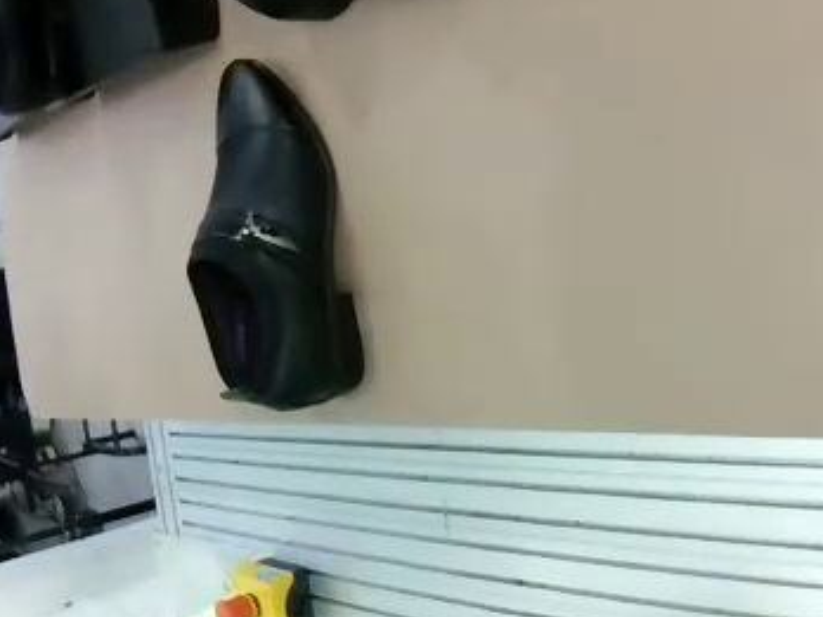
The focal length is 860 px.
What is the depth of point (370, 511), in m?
0.86
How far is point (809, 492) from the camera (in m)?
0.57
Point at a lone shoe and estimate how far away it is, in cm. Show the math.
Position in the image: (270, 235)
Endpoints: (192, 246), (337, 222)
Apparent size = sqrt((337 - 192)^2 + (246 - 222)^2) = 147 px
Real size: about 10.5 cm
Depth = focal length * real size / apparent size = 860 * 10.5 / 147 = 61.4 cm
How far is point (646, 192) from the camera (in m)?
0.46
